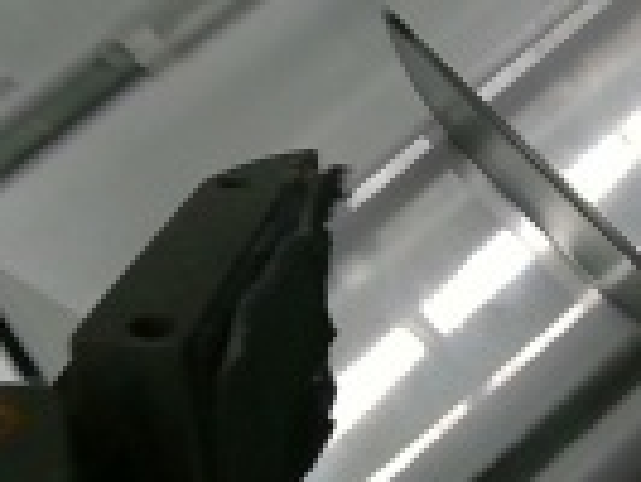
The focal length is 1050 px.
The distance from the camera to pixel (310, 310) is 9.7 centimetres.
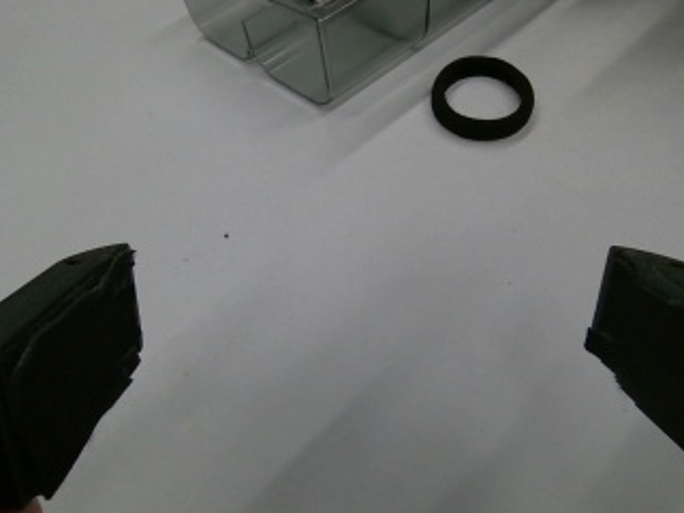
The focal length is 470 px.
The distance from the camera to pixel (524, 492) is 11.7 centimetres.
